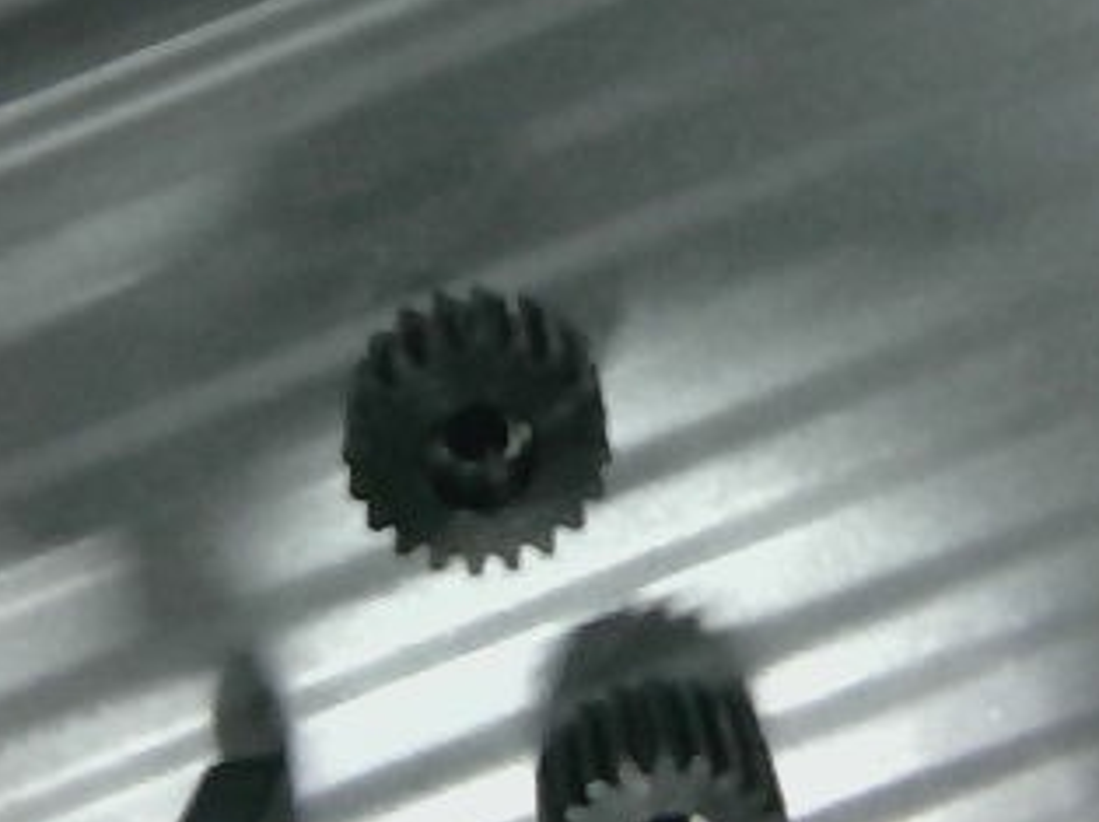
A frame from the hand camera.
The breadth of the small dark bearing gear at pixel (474,407) is about 0.021 m.
